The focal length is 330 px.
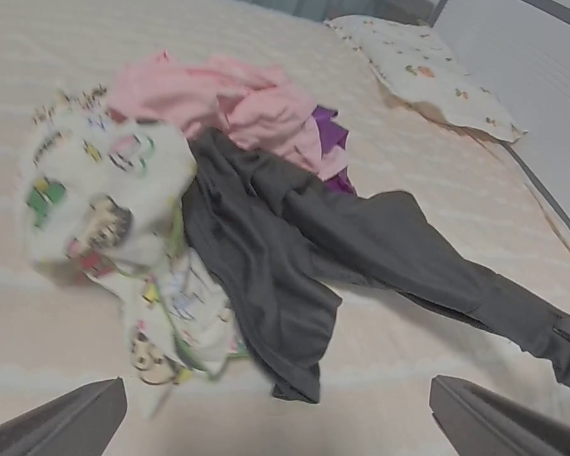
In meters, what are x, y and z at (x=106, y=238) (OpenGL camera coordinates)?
(-0.106, -0.007, -0.184)

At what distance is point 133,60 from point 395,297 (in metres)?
0.539

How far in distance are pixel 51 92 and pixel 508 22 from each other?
47.94 inches

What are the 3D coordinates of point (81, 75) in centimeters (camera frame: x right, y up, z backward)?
(-29.9, 22.5, -41.6)

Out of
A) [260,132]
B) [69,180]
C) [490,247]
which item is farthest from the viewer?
[490,247]

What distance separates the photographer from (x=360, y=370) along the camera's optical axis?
0.272 metres

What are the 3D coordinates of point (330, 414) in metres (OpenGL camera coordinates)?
(0.035, -0.144, -0.237)

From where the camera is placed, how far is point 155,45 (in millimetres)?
554

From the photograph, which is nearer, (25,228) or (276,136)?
(25,228)

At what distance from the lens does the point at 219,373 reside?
23.1 centimetres

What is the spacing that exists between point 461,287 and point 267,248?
0.553ft

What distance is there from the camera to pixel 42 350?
19.2 cm

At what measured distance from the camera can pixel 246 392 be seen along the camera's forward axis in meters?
0.228

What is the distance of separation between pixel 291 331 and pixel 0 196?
0.295m

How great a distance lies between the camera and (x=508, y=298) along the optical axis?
25.2 centimetres

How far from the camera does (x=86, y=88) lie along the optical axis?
0.399m

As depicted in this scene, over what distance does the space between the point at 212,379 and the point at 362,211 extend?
206 mm

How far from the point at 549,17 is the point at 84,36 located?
3.864ft

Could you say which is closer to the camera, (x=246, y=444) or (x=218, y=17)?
(x=246, y=444)

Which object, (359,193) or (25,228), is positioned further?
(359,193)

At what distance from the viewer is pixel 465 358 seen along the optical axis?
0.321 metres

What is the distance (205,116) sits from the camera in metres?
0.321

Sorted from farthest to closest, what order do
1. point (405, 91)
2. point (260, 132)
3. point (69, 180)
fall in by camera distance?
1. point (405, 91)
2. point (260, 132)
3. point (69, 180)
